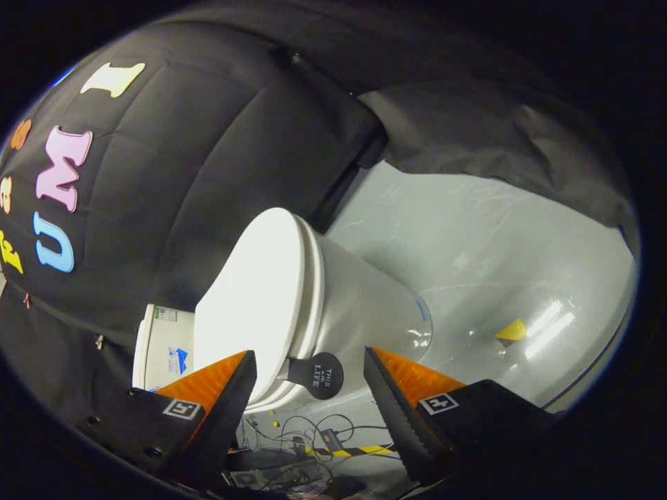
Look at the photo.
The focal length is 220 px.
Find the depth of point 191,141. I need it in m.

0.540

Estimate how far from the lens point 460,371 is. I need it in m.

0.366

Please tell me the depth of point 444,209 as seen from the camera. I need it in m.

0.607

Give me the range from the camera to point 185,359. I need it in m.

0.408

how far between point 444,209 and point 132,164
I need it in m.

1.039

Depth of point 132,164 from the viewer, in m?

0.464

Give the depth of point 189,107 relative to the camera. I need it in m.

0.452

How far off is point 428,105 from whoever took this picture, in m?

0.486

